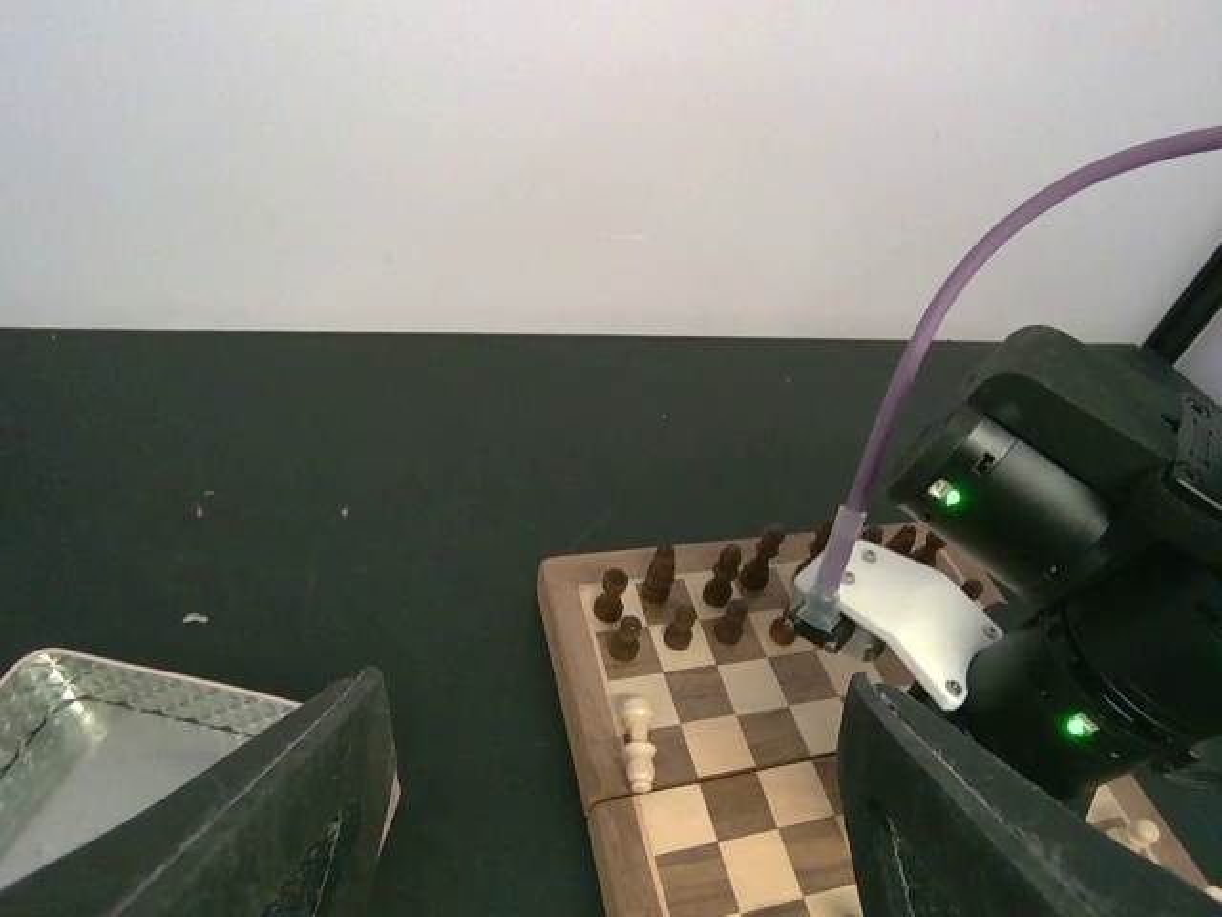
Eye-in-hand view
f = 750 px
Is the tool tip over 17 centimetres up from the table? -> Yes.
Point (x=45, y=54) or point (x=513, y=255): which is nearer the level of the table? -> point (x=513, y=255)
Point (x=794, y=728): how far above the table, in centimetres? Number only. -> 2.4
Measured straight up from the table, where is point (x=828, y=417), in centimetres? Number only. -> 0.0
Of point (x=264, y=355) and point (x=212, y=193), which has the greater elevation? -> point (x=212, y=193)
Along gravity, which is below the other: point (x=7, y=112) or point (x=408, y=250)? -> point (x=408, y=250)
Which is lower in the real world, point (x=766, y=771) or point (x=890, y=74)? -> point (x=766, y=771)
